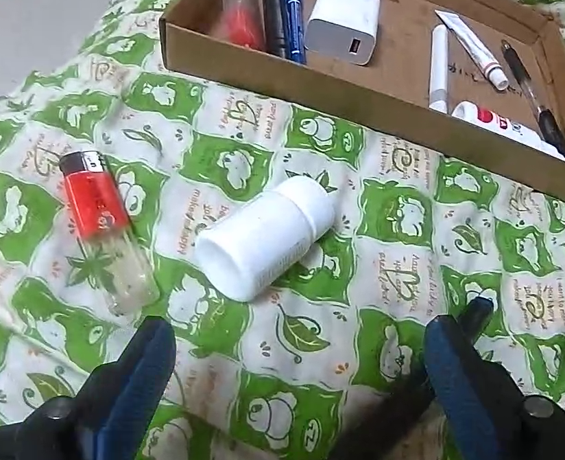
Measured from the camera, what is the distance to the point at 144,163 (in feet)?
0.62

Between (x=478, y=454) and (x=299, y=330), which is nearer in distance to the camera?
(x=478, y=454)

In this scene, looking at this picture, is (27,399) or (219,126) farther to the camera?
(219,126)

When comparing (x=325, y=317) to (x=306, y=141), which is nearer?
(x=325, y=317)

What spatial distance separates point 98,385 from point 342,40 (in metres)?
0.25

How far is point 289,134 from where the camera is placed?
228mm

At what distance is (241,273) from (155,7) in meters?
0.25

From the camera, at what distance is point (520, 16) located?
0.32m

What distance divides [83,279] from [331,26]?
0.681 ft

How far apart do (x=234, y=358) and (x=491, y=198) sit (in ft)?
0.58

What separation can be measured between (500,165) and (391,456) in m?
0.18

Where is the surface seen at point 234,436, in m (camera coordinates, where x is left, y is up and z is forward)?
(0.019, -0.078, 0.146)

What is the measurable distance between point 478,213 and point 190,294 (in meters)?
0.17

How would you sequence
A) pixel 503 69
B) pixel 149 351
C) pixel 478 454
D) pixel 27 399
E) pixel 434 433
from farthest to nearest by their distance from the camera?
pixel 503 69, pixel 434 433, pixel 27 399, pixel 149 351, pixel 478 454

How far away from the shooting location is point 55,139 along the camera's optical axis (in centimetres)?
18.9

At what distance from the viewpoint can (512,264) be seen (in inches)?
8.54

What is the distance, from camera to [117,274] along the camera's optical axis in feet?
0.54

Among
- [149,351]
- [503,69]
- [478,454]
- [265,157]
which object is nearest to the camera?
[478,454]

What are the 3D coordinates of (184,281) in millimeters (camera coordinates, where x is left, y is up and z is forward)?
(41, -22, 173)

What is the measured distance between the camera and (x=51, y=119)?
0.20 meters

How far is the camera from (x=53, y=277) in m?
0.15

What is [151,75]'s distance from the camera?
232 mm

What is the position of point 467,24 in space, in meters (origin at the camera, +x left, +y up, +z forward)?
(-0.170, 0.189, 0.330)
